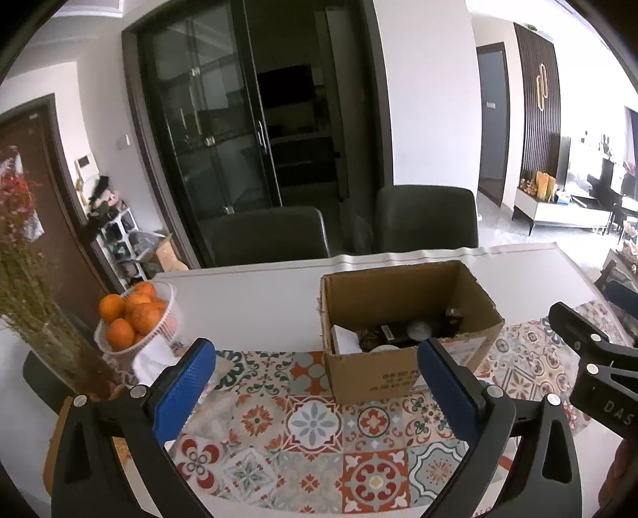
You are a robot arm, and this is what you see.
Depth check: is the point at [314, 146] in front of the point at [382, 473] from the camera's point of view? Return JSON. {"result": false}
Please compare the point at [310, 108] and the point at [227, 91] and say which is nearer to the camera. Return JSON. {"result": "point at [227, 91]"}
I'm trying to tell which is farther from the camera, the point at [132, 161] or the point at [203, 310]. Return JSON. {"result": "point at [132, 161]"}
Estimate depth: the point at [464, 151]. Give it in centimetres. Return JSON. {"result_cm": 116.6}
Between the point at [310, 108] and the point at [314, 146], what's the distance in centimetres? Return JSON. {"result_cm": 53.6}
